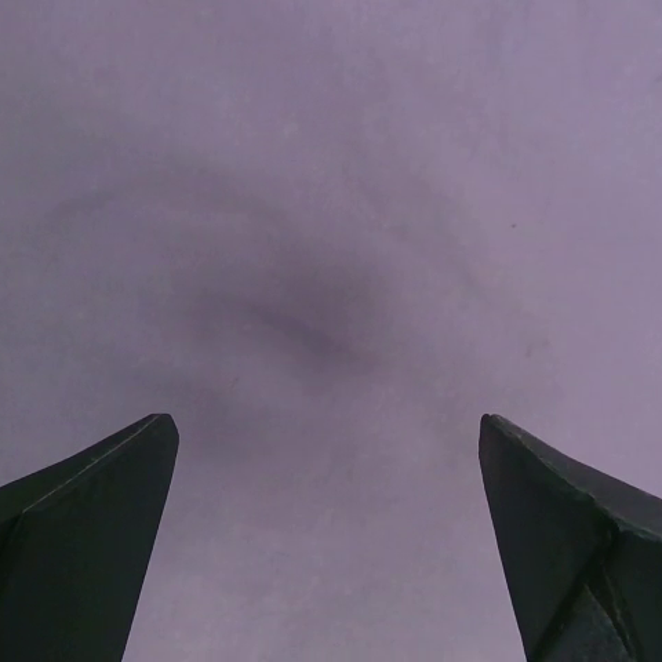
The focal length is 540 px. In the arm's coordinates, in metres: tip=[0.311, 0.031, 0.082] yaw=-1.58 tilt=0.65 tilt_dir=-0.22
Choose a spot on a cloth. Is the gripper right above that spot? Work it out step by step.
Cloth: at (323, 231)
Spot straight below the gripper: (303, 357)
Error right in the picture ~ 0.009 m
Error up in the picture ~ 0.050 m
Picture right, in the arm's axes = (cos(yaw), sin(yaw)) = (cos(-1.58), sin(-1.58)) = (-0.009, -1.000)
Picture up, in the arm's axes = (-sin(yaw), cos(yaw)) = (1.000, -0.009)
Move = error right * picture right + error up * picture up = 0.009 * (-0.009, -1.000) + 0.050 * (1.000, -0.009) = (0.050, -0.009) m
Goal = tip + move = (0.311, 0.031) + (0.050, -0.009) = (0.361, 0.022) m
Length of the move = sqrt(0.050**2 + (-0.009)**2) = 0.051 m
Lined up (within 0.02 m)? 0.051 >= 0.02, so no
